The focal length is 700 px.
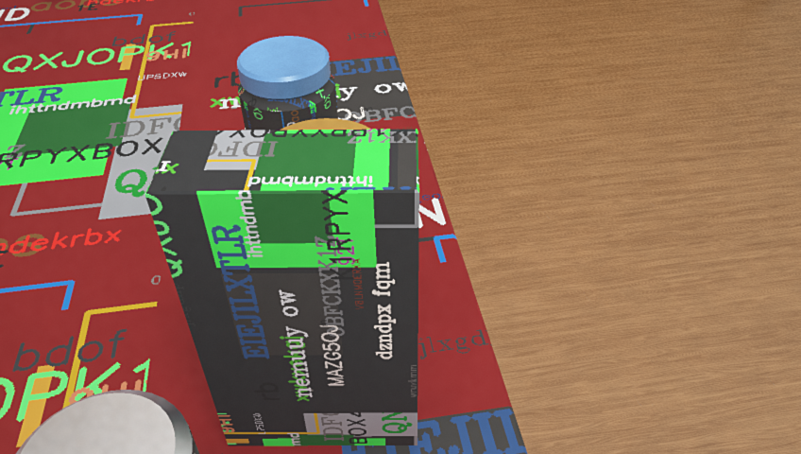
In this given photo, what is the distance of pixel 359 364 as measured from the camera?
1.004 feet

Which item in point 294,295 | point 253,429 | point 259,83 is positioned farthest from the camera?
point 259,83

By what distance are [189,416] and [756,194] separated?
1.842 meters

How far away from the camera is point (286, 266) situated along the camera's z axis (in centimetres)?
26.5

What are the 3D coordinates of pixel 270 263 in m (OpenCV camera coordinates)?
(-0.049, 0.014, 0.264)

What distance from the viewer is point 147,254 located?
45.6 centimetres

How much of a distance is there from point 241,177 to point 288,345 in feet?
0.279

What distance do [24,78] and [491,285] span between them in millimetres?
1170

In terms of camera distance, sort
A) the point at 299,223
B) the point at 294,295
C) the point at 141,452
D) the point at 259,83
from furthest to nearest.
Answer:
1. the point at 259,83
2. the point at 294,295
3. the point at 299,223
4. the point at 141,452

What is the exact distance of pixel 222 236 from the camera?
10.05 inches

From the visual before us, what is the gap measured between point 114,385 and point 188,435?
0.196 meters

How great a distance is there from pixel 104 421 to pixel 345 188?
10.5 cm

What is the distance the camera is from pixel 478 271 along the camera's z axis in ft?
5.439

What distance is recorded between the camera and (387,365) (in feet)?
1.005

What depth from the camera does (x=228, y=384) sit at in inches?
12.45

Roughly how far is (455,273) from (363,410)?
0.135m

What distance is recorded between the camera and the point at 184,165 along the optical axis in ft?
0.831

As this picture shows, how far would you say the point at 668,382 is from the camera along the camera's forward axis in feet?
4.651

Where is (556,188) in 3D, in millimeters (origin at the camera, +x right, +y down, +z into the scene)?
(424, -104, 1888)

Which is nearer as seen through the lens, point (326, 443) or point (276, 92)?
point (326, 443)

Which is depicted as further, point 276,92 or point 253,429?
point 276,92

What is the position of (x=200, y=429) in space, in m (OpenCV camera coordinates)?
(-0.103, 0.104, 0.359)

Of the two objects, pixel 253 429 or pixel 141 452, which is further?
pixel 253 429
